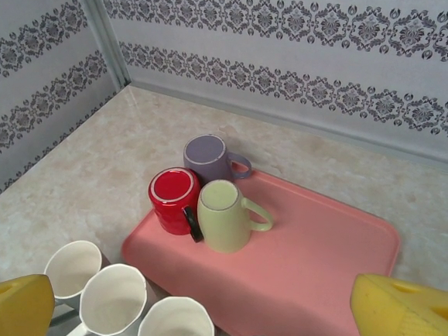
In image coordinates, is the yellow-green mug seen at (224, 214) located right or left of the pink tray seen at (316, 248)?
left
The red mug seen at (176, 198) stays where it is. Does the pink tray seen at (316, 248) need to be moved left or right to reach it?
left
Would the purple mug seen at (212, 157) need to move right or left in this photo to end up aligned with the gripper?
left
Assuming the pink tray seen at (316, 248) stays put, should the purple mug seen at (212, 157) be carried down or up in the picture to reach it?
down
